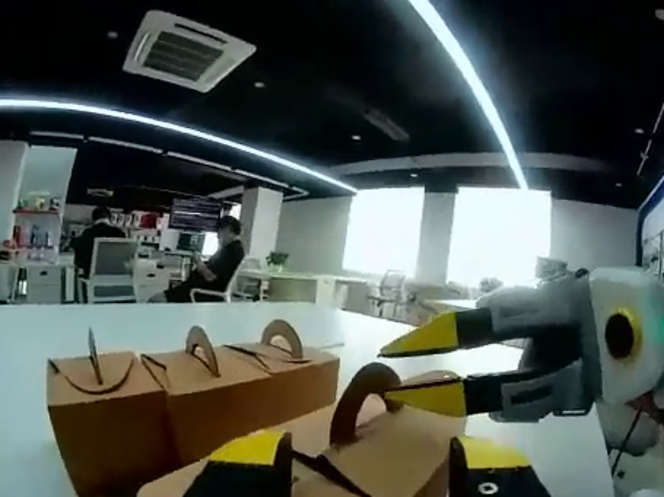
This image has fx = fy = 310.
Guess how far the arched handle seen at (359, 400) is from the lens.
Close to 6.0 inches.
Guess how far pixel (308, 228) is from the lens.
Close to 239.0 inches.
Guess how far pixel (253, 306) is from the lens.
Close to 43.2 inches.
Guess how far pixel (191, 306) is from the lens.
Close to 36.7 inches.
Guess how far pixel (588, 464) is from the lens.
Close to 7.4 inches.
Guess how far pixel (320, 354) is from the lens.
Close to 12.8 inches.
